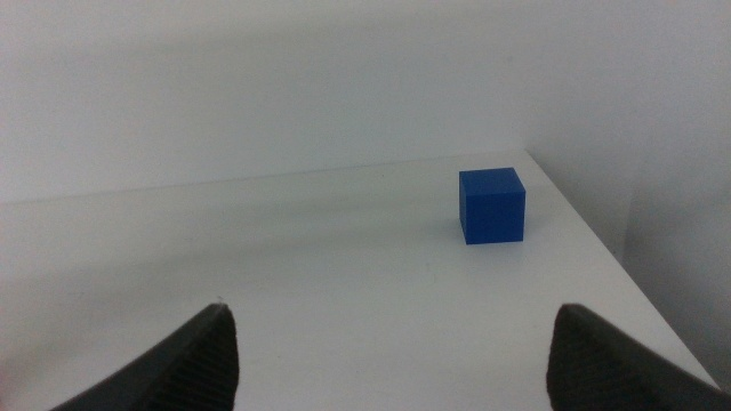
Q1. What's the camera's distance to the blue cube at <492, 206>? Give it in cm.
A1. 44.3 cm

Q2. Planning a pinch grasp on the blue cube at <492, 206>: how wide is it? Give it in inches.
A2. 2.1 in

